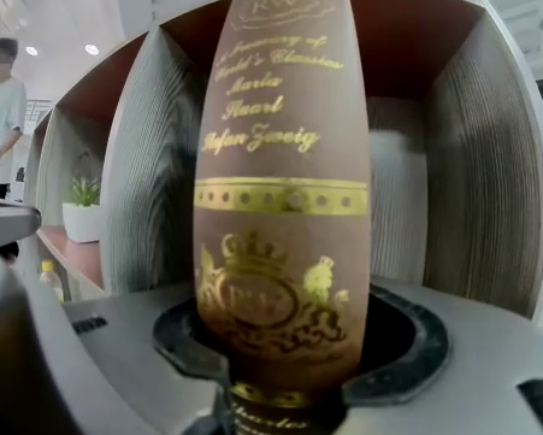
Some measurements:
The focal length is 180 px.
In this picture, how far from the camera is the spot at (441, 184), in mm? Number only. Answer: 125
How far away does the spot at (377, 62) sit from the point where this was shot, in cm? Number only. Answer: 10.8
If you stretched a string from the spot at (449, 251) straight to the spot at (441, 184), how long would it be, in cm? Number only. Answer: 6.3
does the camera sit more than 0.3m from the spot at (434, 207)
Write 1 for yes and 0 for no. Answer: 0
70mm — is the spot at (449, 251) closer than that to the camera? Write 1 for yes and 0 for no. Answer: 0
